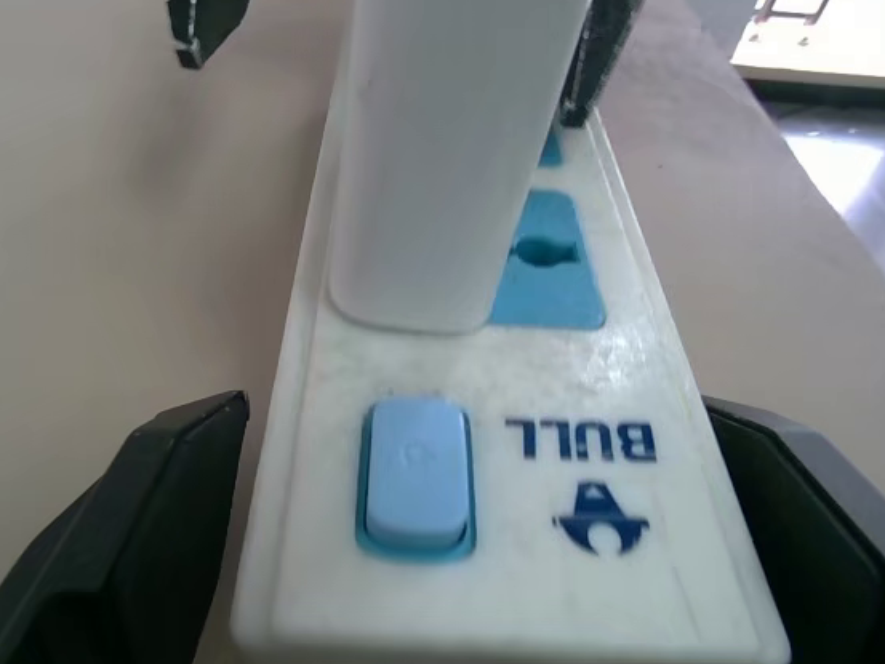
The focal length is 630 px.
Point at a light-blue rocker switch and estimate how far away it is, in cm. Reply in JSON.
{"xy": [416, 498], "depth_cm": 7.0}
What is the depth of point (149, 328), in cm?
11.5
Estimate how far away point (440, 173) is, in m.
0.07
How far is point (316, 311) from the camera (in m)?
0.09
